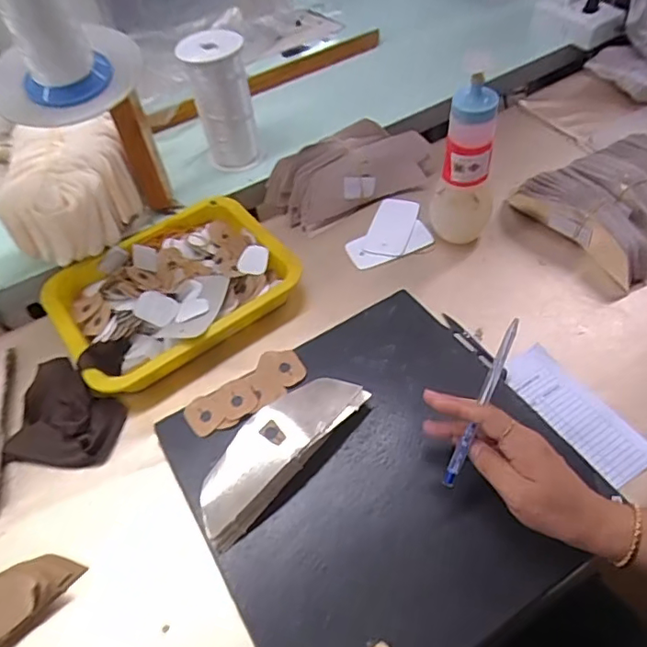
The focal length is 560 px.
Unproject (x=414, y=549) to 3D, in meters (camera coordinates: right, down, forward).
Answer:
(0.074, 0.181, 0.449)

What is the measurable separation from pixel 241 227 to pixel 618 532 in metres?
0.50

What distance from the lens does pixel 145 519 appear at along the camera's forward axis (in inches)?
19.74

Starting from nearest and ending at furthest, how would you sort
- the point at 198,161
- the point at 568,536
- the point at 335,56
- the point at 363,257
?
1. the point at 568,536
2. the point at 363,257
3. the point at 198,161
4. the point at 335,56

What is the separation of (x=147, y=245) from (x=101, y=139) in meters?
0.13

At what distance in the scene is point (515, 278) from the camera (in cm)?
64.2

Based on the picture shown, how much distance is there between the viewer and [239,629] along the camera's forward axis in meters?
0.44

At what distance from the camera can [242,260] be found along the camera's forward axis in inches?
25.59

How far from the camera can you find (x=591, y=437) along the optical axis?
20.34 inches

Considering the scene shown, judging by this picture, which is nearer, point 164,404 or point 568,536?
point 568,536

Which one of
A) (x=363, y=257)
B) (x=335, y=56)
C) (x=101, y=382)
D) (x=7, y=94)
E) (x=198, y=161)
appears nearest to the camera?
(x=7, y=94)

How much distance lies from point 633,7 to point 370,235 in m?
0.52

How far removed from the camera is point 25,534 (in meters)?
0.50

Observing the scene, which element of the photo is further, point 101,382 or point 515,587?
point 101,382

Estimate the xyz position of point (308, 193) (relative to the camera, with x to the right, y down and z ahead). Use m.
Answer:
(-0.019, -0.164, 0.703)

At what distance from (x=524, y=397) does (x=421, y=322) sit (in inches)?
4.99

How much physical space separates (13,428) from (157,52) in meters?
0.52

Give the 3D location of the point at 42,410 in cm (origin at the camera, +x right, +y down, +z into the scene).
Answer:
(-28.2, 8.7, 56.2)

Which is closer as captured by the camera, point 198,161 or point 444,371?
point 444,371

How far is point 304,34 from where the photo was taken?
945 mm

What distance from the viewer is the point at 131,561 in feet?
1.58

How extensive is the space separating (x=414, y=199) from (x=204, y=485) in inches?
18.01

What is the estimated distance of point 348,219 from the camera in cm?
72.1
